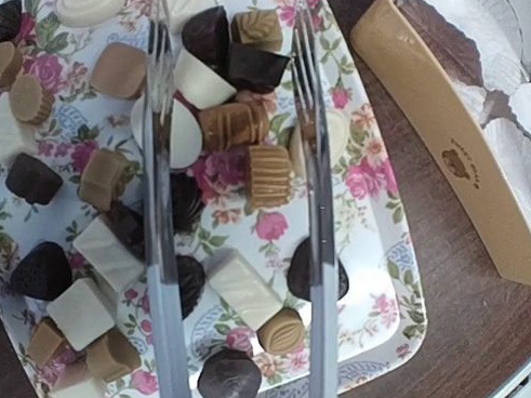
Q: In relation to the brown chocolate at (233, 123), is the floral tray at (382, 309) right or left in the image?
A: Right.
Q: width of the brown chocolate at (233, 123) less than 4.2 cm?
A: Yes.
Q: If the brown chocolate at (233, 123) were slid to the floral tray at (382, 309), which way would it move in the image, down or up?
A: Down.
